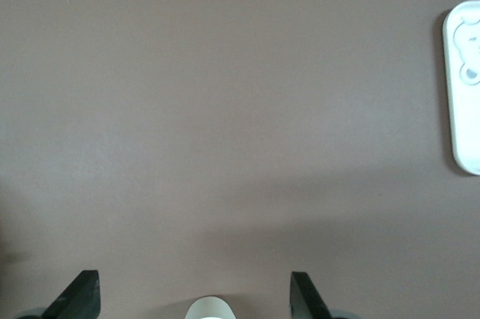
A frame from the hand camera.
The depth of the cream bear-printed tray at pixel <462, 130> is 41.5 cm.
To face the cream bear-printed tray at pixel <462, 130> head-on, the hand should translate 32.9 cm right and 8.6 cm up.
